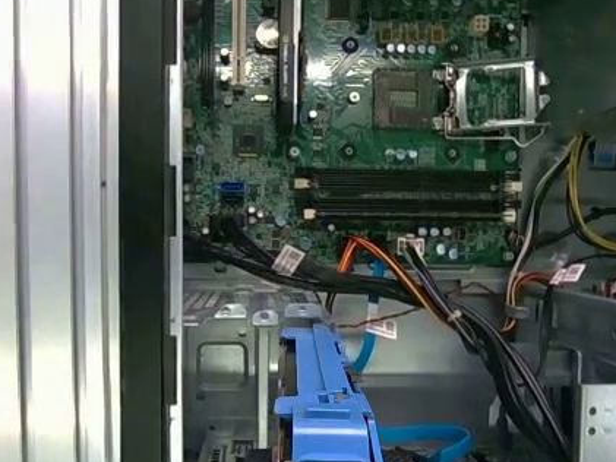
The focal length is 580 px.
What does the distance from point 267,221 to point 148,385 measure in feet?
0.59

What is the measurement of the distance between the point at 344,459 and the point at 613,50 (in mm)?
303

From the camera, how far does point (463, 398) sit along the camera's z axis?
44.2 cm

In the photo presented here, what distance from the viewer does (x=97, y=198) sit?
1.369ft

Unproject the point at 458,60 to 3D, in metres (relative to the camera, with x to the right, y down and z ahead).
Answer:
(0.107, -0.121, 0.422)

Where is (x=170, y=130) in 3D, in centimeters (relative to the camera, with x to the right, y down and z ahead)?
(-6.1, -4.4, 25.7)

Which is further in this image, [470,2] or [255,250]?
[470,2]

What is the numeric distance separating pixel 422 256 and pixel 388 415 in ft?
0.44

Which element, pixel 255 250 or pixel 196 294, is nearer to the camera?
pixel 255 250

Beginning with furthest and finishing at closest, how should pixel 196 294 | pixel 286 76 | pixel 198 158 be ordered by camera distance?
pixel 198 158
pixel 196 294
pixel 286 76

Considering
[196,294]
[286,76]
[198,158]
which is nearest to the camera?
[286,76]

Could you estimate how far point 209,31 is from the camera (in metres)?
0.40

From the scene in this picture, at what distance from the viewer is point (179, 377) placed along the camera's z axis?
26.1cm

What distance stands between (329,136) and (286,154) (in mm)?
34

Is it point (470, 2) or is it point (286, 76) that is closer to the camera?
point (286, 76)

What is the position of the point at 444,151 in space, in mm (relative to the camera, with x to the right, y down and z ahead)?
(97, -57, 422)

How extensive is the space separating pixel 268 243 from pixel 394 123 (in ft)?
0.40

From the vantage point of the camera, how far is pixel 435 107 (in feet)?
1.38

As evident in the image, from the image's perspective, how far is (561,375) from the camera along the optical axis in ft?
1.18

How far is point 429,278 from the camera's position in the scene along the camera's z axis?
37.1cm

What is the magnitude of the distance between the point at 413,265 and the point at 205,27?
0.707ft

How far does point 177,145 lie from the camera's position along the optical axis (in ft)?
0.85

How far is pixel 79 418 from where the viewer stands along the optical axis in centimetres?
41.9
